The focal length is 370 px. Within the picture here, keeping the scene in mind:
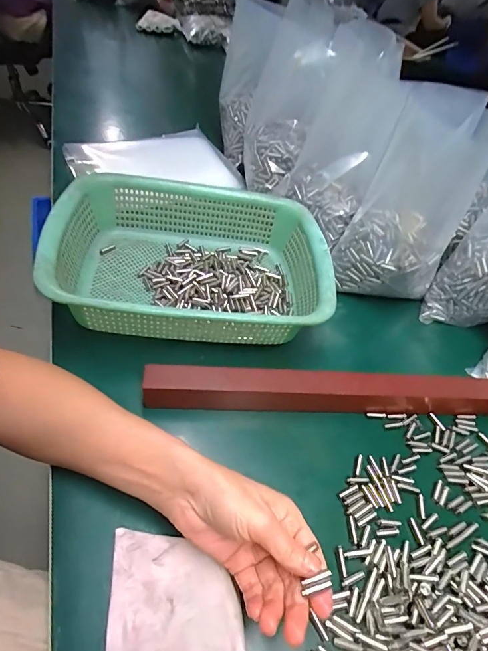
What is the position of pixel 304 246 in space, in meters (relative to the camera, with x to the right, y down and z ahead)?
(0.078, -0.101, 0.483)

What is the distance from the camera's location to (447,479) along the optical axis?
1.152ft

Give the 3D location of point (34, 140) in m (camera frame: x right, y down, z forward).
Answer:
(-1.155, -1.020, 2.090)

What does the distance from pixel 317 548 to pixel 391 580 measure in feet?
0.268

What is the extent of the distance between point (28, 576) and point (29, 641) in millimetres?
69

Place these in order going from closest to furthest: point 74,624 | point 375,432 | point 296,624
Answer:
point 296,624, point 74,624, point 375,432

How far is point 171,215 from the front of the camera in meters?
0.503

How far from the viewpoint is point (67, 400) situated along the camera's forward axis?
291 millimetres

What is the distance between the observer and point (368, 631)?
25.9cm

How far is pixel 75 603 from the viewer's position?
0.254 metres

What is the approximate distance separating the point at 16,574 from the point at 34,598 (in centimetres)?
4.2

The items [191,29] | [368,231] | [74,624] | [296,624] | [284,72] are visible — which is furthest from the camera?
[191,29]

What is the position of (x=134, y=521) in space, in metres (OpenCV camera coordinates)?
(-0.085, 0.153, 0.285)

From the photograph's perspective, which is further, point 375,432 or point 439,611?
point 375,432

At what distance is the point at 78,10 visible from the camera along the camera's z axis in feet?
3.984

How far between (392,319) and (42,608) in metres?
0.537

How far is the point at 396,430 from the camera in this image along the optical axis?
38.0cm

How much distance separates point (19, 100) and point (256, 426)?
89.24 inches

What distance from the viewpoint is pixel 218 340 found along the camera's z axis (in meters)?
0.407

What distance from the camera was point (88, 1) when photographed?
1.184m

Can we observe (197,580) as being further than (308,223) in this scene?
No

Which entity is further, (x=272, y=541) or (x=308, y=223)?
(x=308, y=223)

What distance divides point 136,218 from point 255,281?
18.1 centimetres
